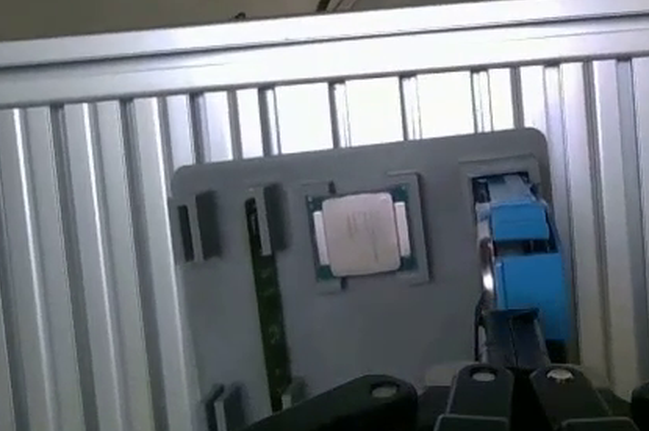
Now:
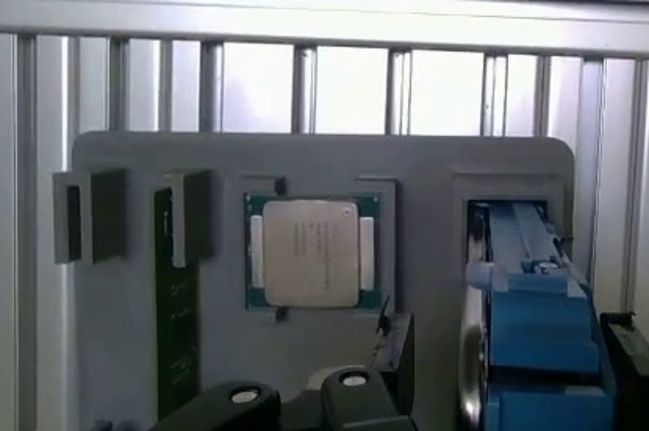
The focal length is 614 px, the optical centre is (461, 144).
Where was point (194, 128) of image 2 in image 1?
[260, 153]
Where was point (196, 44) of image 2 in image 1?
[254, 90]
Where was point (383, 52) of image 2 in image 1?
[395, 79]
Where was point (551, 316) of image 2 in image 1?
[524, 217]
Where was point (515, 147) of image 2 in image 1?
[501, 137]
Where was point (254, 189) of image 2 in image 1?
[313, 192]
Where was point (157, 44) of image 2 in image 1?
[224, 94]
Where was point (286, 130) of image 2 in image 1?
[329, 145]
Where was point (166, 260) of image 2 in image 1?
[257, 251]
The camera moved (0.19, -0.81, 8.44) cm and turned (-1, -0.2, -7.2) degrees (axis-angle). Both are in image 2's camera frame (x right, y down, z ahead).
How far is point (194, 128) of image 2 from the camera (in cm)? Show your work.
Match in image 1: (260, 153)
Lens distortion: small
Without the rotation = (260, 153) rotated by (1, 0.2, 7.2) degrees = (263, 117)
Disparity in x = 263 − 194 = 69 px
Pixels from centre = 263 − 461 = -198 px
Depth = (focal length × move right − pixels from centre × move ahead) ÷ disparity = (614 × 0.19 − (-198) × 8.44) ÷ 69 = (116.66 − (-1671.12)) ÷ 69 = 1787.78 ÷ 69 = 25.9 cm
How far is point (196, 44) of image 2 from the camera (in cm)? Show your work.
Match in image 1: (254, 90)
Lens distortion: small
Without the rotation = (254, 90) rotated by (1, 0.2, 7.2) degrees = (265, 54)
Disparity in x = 265 − 196 = 69 px
Pixels from centre = 265 − 461 = -196 px
Depth = (focal length × move right − pixels from centre × move ahead) ÷ disparity = (614 × 0.19 − (-196) × 8.44) ÷ 69 = (116.66 − (-1654.24)) ÷ 69 = 1770.9 ÷ 69 = 25.7 cm
